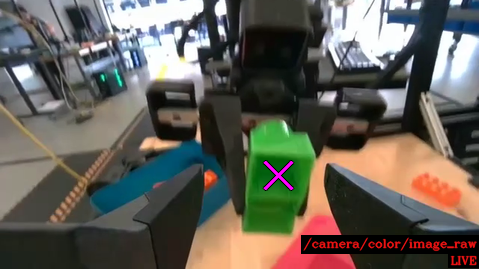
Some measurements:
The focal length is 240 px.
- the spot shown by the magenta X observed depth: 127 millimeters.
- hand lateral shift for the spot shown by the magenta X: Right 9 millimeters.
